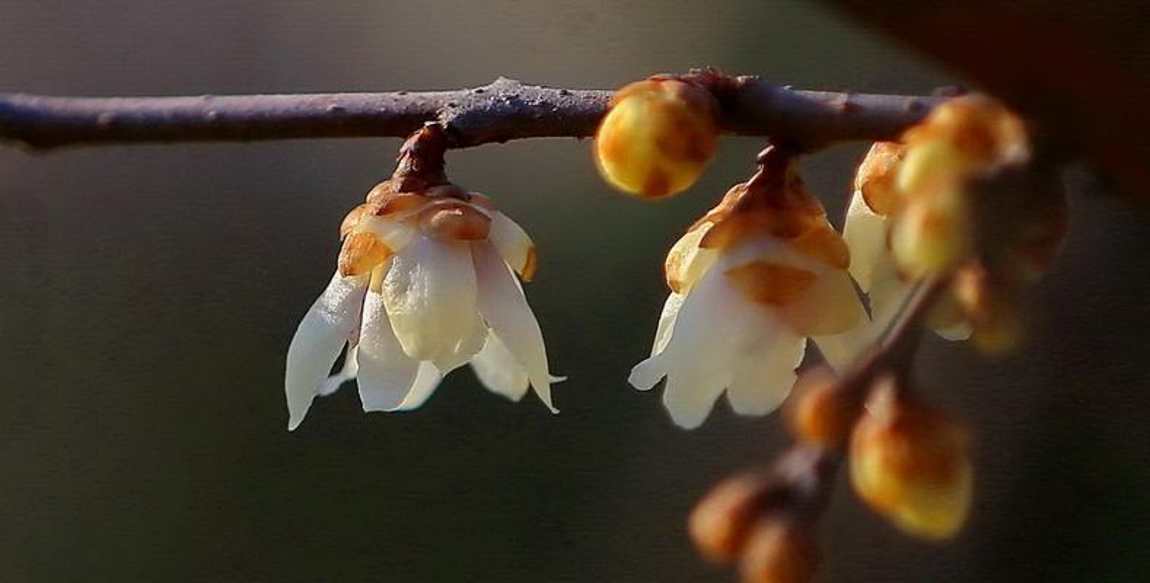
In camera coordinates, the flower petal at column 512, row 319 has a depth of 13.6 centimeters.
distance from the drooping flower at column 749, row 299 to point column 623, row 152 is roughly 2.1 centimeters
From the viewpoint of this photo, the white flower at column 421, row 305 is 13.2 centimeters away.
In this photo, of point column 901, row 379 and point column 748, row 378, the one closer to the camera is point column 901, row 379.
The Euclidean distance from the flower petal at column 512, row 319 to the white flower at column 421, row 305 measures 0.7 centimeters.
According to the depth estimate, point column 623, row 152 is 11.0 centimeters from the camera.
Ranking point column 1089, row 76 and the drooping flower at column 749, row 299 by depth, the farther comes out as the drooping flower at column 749, row 299.
